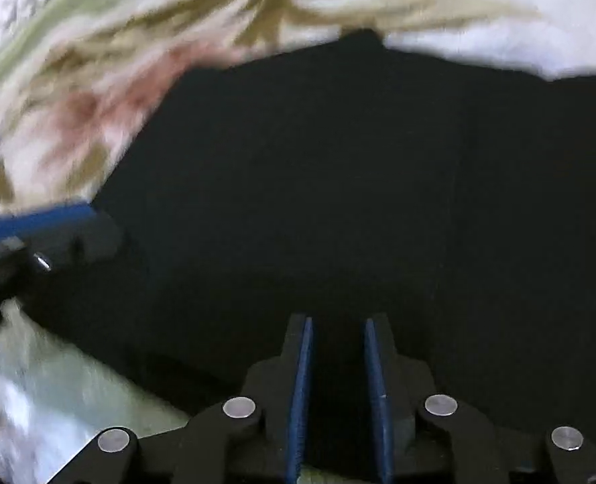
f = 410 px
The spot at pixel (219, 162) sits 0.20 metres from the camera.
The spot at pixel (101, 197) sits 0.22 metres from the camera.
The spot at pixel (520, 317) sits 0.12 metres from the camera.
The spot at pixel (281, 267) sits 0.15 metres from the camera.
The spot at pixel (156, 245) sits 0.18 metres from the camera.
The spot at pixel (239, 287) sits 0.16 metres from the camera.
